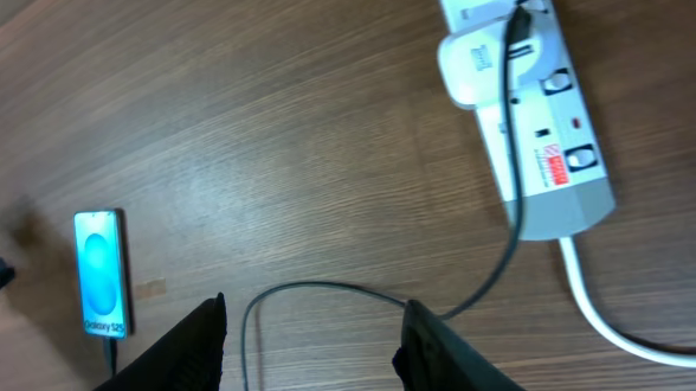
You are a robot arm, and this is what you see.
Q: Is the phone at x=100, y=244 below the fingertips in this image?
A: No.
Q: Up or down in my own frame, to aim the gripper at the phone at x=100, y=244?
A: Down.
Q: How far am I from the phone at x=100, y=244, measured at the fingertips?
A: 16.3 inches.
